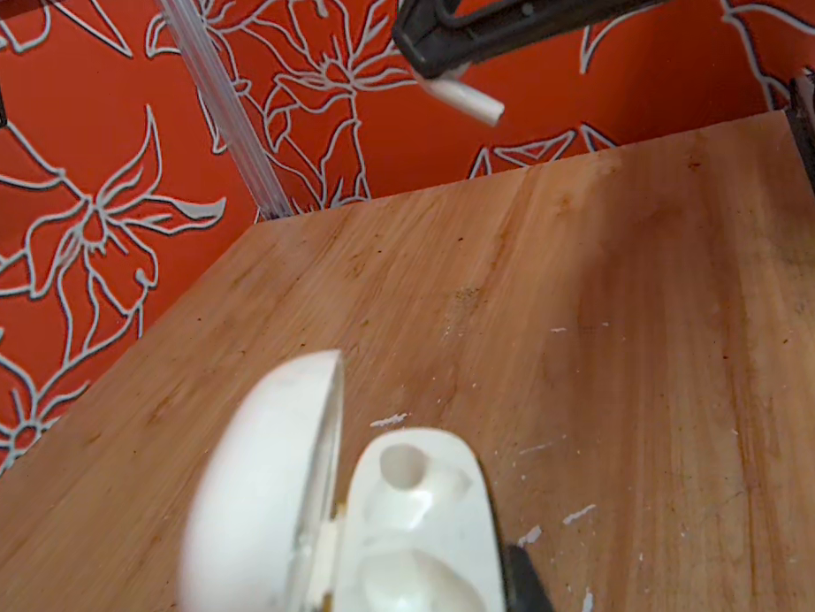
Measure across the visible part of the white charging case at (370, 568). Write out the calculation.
Real size ≈ 3.7 cm
Edges: (181, 567), (502, 569)
Apparent size = √((502 - 181)² + (569 - 567)²) = 321 px
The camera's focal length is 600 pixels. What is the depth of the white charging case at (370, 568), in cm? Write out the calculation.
Depth = focal length · real size / apparent size = 600 · 3.7 / 321 = 6.9 cm
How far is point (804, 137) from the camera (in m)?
0.522
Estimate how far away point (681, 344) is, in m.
0.378
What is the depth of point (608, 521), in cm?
30.1
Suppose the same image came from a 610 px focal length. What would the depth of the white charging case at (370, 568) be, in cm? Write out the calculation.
Depth = focal length · real size / apparent size = 610 · 3.7 / 321 = 7.0 cm
